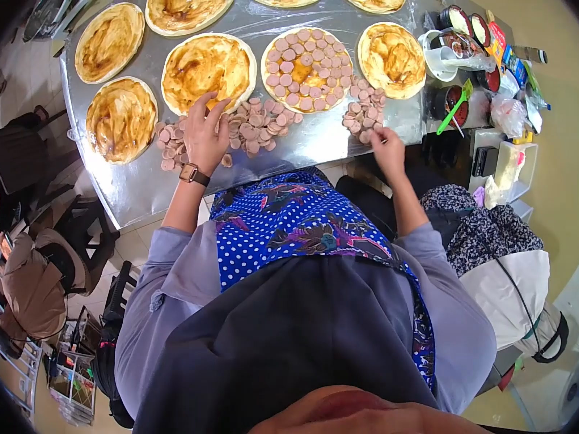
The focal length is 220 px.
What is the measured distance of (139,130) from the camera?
15.06 inches

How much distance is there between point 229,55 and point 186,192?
11.66 inches

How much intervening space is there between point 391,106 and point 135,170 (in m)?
0.656

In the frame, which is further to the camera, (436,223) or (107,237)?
(107,237)

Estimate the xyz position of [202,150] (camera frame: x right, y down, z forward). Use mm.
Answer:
(-150, -112, 349)

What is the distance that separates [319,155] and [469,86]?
1.904ft

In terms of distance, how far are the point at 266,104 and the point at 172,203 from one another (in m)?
0.281

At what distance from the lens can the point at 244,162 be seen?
0.500 m

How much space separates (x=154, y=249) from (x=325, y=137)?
1.448 ft

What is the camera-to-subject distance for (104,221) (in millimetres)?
1076

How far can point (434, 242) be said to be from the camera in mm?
365

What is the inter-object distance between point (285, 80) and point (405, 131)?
34.4 centimetres

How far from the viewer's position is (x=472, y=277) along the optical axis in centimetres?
43.7

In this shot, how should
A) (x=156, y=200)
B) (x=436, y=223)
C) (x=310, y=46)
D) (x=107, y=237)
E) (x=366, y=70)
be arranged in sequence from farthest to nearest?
(x=107, y=237) → (x=436, y=223) → (x=156, y=200) → (x=366, y=70) → (x=310, y=46)

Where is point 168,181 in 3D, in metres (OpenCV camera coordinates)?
(-0.292, -0.085, 0.472)

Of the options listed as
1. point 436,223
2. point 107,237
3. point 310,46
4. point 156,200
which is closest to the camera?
point 310,46

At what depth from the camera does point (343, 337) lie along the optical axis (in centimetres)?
15.0

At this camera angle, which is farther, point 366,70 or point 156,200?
point 156,200

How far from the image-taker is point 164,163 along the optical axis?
0.443 metres

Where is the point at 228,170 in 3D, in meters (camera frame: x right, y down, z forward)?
(-0.141, -0.107, 0.493)

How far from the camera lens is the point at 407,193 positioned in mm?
406

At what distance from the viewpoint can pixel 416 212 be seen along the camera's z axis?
1.308 feet

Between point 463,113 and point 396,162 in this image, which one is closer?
point 396,162
